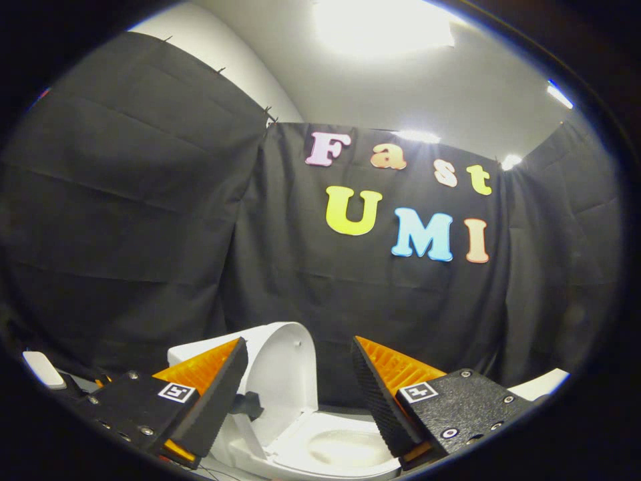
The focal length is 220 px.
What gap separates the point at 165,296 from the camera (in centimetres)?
77.3

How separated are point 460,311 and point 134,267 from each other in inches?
61.36

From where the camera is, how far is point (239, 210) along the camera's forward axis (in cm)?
124.3

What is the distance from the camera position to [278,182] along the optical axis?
1.307 metres

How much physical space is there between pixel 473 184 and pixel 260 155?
4.887ft

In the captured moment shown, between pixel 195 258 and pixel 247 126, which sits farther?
pixel 247 126

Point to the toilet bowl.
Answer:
(339, 449)

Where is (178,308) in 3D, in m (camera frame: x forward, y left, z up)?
(0.826, 0.664, -0.362)

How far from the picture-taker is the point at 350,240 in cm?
116.0

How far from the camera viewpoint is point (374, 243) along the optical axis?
1137mm

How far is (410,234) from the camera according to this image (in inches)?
44.34

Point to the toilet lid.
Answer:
(282,374)

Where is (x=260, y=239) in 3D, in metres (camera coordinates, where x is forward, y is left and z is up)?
(1.193, 0.337, 0.008)

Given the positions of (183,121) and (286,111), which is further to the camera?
(286,111)

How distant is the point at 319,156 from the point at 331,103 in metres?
2.132

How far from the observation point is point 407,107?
2.322 metres

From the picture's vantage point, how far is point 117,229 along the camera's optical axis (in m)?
0.572

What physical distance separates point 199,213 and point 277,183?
52.8 cm
